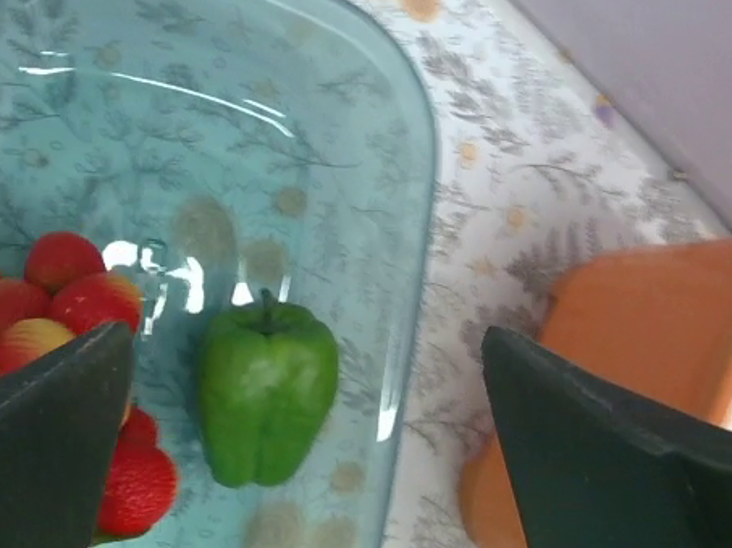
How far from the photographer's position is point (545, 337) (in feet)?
1.426

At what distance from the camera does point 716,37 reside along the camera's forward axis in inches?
15.98

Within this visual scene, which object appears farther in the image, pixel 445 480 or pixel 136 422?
pixel 445 480

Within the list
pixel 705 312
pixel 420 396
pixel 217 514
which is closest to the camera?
pixel 705 312

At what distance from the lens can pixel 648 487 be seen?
0.080 m

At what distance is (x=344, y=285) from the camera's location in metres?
0.392

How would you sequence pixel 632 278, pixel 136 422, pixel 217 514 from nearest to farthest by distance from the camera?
pixel 136 422 → pixel 217 514 → pixel 632 278

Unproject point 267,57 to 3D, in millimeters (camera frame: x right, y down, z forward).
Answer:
(-58, -128, 368)

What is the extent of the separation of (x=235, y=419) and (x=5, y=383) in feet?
0.660

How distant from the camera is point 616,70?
46.7 centimetres

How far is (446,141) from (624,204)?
0.163 m

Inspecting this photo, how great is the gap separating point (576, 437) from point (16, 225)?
301 mm

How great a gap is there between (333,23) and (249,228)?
0.123m

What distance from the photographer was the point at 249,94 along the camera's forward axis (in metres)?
0.364

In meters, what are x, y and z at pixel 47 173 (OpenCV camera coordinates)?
(-0.166, -0.052, 0.316)

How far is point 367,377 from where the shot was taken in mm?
399

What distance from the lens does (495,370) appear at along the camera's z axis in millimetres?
142

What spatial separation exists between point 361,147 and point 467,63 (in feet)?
0.334

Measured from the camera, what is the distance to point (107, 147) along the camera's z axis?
32.9cm

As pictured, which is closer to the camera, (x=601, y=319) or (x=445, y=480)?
(x=601, y=319)

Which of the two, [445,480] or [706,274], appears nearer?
[706,274]

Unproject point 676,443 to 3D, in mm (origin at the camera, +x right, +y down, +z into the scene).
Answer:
(39, 21, 83)

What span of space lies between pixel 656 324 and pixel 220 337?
0.747ft
